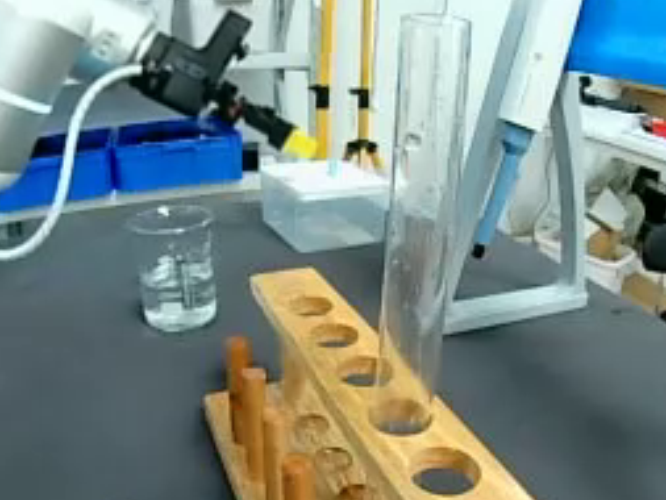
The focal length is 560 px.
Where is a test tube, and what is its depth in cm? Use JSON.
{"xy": [435, 46], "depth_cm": 12.7}
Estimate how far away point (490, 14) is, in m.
2.409
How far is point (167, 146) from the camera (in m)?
1.601
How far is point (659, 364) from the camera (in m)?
0.375
